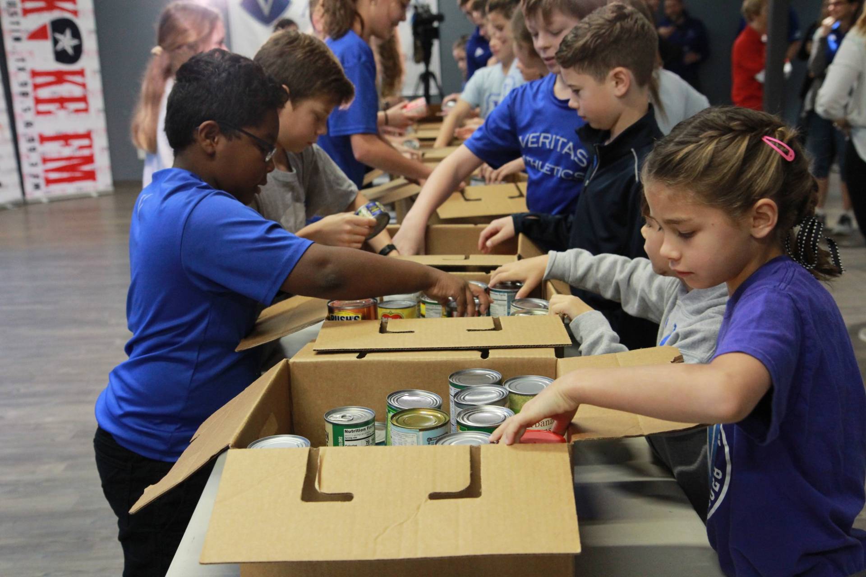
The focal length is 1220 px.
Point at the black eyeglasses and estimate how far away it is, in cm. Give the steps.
Location: (257, 139)
Endpoints: (217, 120), (275, 153)
Span in the image = √((275 − 217)² + (153 − 120)²) = 67 px
Actual span ≈ 10.5 cm
Depth = focal length × actual span / span in the image = 1220 × 10.5 / 67 = 191.2 cm
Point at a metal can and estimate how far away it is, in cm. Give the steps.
Location: (280, 442)
Endpoints: (247, 446), (309, 440)
Span in the image = √((309 − 247)² + (446 − 440)²) = 62 px
Actual span ≈ 7.7 cm
Depth = focal length × actual span / span in the image = 1220 × 7.7 / 62 = 151.5 cm
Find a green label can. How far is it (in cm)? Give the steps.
Location: (467, 382)
Endpoints: (449, 404), (489, 368)
Span in the image = √((489 − 449)² + (404 − 368)²) = 54 px
Actual span ≈ 7.3 cm
Depth = focal length × actual span / span in the image = 1220 × 7.3 / 54 = 164.9 cm
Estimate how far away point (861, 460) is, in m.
1.398
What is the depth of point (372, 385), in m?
1.732
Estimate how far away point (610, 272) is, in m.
2.052
